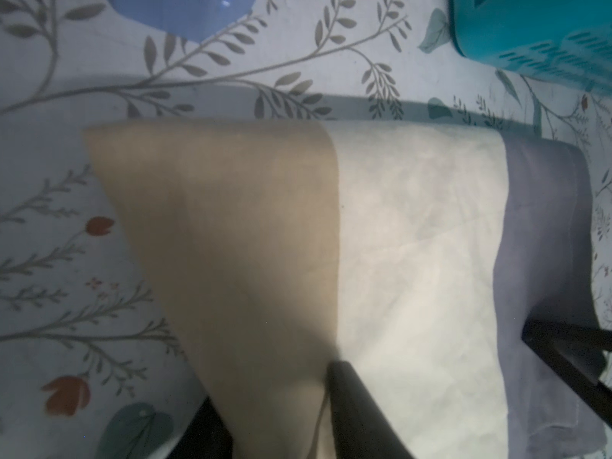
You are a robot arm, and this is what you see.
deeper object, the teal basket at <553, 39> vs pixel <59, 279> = The teal basket at <553, 39>
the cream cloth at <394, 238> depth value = 0.103 metres
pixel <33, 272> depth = 0.064 metres
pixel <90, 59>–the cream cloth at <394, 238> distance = 0.113 metres
